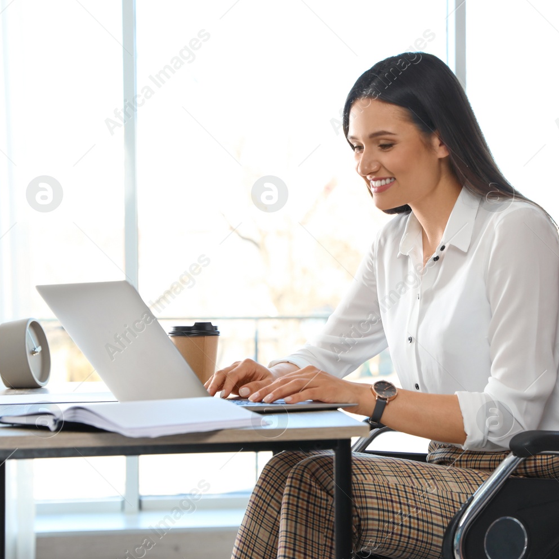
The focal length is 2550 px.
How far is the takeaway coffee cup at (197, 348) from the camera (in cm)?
442.4
